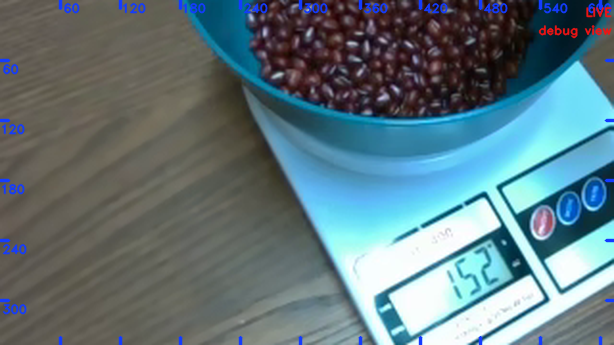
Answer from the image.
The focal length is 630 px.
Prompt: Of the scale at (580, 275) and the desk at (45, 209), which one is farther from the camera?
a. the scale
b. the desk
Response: b

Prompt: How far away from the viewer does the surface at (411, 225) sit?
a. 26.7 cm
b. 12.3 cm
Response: a

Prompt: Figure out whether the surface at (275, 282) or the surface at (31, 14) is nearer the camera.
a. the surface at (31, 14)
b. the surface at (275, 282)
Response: b

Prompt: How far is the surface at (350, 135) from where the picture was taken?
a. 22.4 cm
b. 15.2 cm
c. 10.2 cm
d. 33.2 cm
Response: a

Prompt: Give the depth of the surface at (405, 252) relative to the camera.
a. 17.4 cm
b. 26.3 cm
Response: b

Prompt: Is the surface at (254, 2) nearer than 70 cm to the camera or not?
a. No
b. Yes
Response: b

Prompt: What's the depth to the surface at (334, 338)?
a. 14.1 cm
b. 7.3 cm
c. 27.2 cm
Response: c

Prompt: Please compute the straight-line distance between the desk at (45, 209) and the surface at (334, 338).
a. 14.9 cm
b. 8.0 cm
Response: a

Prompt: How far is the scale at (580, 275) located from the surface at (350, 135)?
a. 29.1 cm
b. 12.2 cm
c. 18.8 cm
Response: b

